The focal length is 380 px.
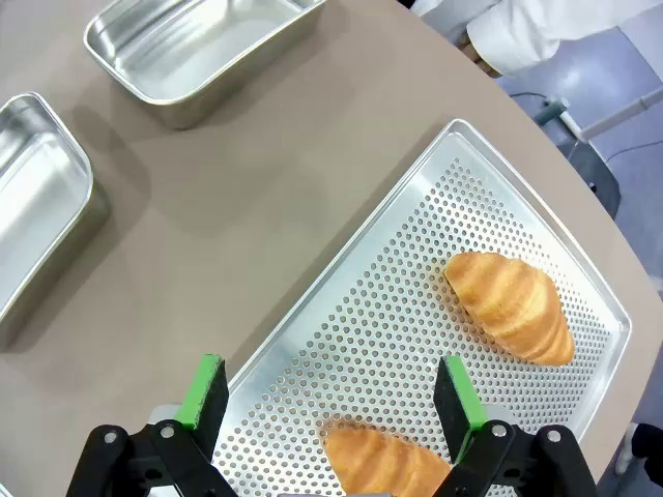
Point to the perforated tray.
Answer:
(414, 269)

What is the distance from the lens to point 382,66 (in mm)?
306

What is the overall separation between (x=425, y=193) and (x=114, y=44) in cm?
28.9

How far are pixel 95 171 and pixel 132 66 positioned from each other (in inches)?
3.77

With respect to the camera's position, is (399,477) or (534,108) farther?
(534,108)

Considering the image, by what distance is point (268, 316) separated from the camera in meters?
0.256

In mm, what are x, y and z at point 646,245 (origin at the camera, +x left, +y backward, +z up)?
(-1730, -1544, 50)

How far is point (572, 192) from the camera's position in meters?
0.334

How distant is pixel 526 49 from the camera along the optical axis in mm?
382

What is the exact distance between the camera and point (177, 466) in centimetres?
7.4

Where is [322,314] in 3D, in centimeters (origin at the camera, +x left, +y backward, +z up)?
(0.7, -26.2, -4.2)

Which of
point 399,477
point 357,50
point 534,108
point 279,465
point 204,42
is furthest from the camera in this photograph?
point 534,108

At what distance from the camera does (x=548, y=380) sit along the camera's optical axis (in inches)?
11.56

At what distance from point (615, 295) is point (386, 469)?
0.315m

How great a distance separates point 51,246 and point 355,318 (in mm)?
210

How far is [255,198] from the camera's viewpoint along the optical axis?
0.267 meters

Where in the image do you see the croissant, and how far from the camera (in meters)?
[511, 304], 0.248 meters

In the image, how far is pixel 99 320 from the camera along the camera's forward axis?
0.231 metres
